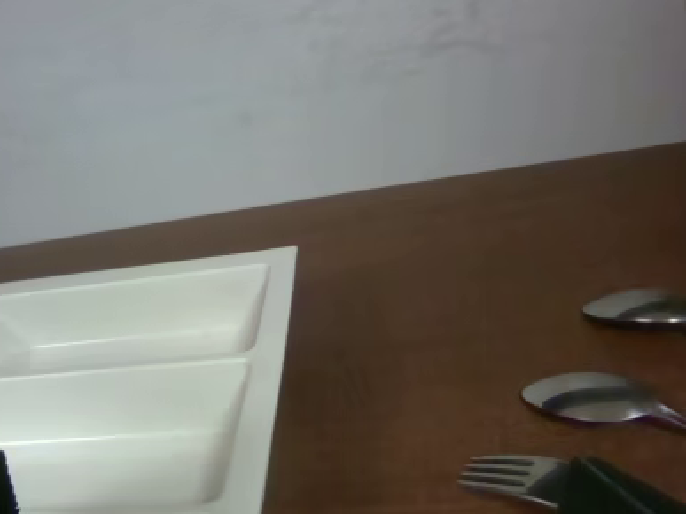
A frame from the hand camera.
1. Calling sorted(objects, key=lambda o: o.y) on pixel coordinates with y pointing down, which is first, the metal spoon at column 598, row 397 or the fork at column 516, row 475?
the metal spoon
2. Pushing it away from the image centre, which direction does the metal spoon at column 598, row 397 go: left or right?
right
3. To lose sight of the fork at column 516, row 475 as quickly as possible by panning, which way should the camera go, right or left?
left
